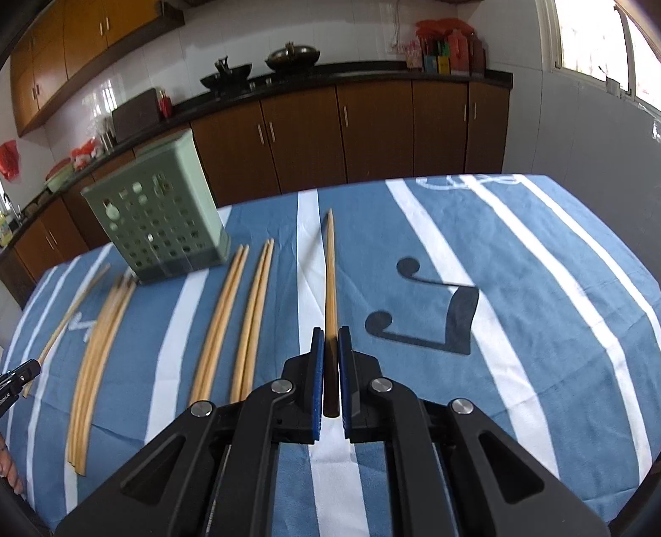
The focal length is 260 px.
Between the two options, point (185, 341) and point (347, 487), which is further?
point (185, 341)

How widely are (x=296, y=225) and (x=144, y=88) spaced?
6.306 feet

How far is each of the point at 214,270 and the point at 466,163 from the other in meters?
1.636

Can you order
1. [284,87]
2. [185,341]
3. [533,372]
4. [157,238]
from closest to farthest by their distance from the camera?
[533,372] → [185,341] → [157,238] → [284,87]

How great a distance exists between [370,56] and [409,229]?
68.80 inches

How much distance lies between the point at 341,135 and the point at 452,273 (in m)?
1.198

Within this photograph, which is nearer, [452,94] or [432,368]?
[432,368]

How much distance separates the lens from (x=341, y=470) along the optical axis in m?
0.116

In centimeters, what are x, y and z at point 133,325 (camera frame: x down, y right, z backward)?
(6.0, -20.7, -21.3)

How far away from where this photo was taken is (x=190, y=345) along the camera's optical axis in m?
0.191

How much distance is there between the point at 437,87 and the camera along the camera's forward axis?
1061mm

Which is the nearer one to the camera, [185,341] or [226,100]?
[185,341]

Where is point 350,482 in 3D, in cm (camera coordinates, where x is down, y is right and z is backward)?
(12.0, 1.1, -11.0)

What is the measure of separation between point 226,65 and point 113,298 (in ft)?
4.250

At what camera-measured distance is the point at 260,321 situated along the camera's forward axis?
0.203 m

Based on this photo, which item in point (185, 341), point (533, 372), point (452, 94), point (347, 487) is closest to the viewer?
point (347, 487)

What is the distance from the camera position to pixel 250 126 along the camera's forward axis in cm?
108.7

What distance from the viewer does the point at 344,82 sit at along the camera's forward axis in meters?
1.017

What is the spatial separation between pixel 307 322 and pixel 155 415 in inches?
5.84

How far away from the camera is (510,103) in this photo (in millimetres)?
1105

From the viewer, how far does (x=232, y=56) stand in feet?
3.818

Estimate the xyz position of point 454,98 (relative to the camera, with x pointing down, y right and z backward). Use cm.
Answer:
(-94.7, 69.0, -110.1)

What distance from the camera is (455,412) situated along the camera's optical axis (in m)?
0.062
